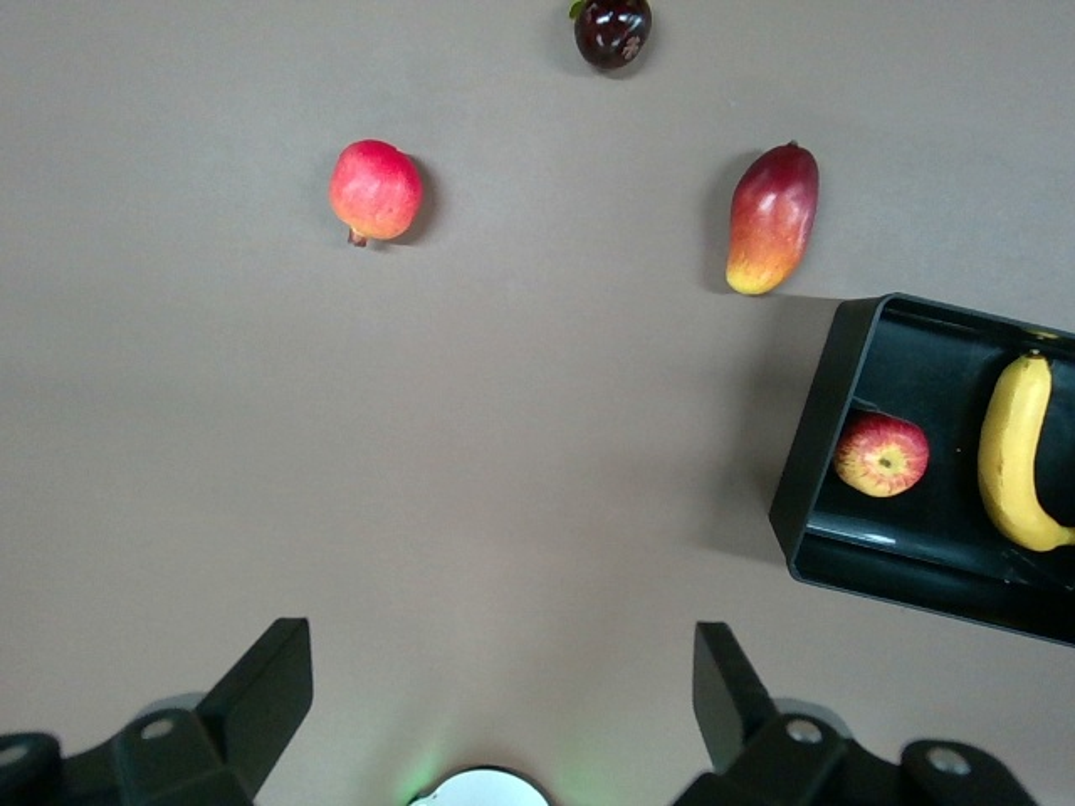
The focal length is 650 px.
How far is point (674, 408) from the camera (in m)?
0.615
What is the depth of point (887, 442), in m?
0.541
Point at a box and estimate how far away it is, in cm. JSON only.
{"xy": [916, 360], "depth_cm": 59.0}
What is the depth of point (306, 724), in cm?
72.1
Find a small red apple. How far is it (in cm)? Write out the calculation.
Pixel: (882, 452)
Edges: (870, 493), (893, 416)
Span in pixels = sqrt((893 - 870)^2 + (493 - 416)^2) = 80 px
Physical span ≈ 6.8 cm
Distance = focal length * physical span / span in pixels = 650 * 6.8 / 80 = 55.2 cm
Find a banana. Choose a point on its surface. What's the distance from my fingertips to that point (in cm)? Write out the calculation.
Where the fingertips would meet: pixel (502, 656), depth ≈ 16.4 cm
Banana: pixel (1005, 449), depth ≈ 56.5 cm
Forward = object depth - fingertip depth = 56.5 - 16.4 = 40.1 cm
Right of the fingertips ≈ 41.5 cm
Down from the fingertips ≈ -2.8 cm
Straight-line distance = sqrt(forward^2 + right^2 + down^2) = sqrt(40.1^2 + 41.5^2 + (-2.8)^2) = 57.8 cm
